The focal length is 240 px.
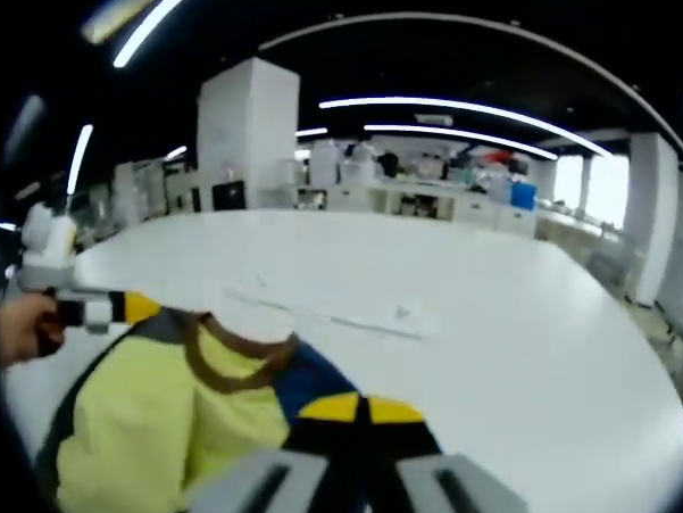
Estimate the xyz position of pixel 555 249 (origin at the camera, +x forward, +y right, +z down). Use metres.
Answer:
(0.525, 0.659, -0.045)

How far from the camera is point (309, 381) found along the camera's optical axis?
0.460 feet

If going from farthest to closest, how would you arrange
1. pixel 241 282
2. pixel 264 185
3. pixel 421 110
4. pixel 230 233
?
pixel 421 110 → pixel 264 185 → pixel 230 233 → pixel 241 282

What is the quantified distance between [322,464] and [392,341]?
183mm

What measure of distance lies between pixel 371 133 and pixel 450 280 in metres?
6.62

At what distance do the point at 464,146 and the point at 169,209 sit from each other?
744.8cm

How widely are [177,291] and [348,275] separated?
29.0 cm

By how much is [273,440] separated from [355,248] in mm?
410

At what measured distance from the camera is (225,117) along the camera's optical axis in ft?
7.64

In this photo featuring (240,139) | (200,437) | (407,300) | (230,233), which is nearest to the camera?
(200,437)

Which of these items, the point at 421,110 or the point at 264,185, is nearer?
the point at 264,185

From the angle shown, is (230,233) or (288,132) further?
(288,132)

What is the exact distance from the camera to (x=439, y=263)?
0.41 metres

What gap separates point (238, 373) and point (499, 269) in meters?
0.45

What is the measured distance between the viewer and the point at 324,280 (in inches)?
14.00

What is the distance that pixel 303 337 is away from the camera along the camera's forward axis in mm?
233

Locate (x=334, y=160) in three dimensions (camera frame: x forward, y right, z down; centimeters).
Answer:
(222.2, -7.6, -94.1)

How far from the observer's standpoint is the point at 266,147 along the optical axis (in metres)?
2.63

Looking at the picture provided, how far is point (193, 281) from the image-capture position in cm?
36.7

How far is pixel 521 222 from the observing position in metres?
1.71

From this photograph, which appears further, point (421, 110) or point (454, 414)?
point (421, 110)

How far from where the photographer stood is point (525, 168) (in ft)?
11.96

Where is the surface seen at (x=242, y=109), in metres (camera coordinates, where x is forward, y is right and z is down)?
(2.236, -1.162, -1.732)
